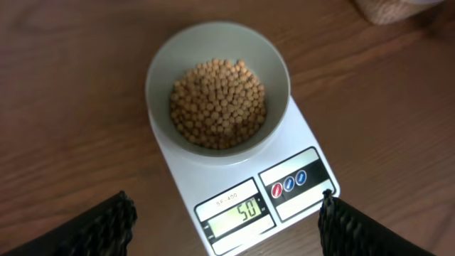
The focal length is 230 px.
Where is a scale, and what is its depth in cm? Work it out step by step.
Location: (302, 139)
Edges: (179, 193), (310, 130)
Size in the image = √((310 - 179)² + (193 - 130)²) = 145 px
Real size ≈ 15.1 cm
Depth = focal length × real size / size in the image = 230 × 15.1 / 145 = 24.0 cm
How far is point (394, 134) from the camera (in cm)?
27.3
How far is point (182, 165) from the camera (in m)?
0.235
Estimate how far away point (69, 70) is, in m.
0.283
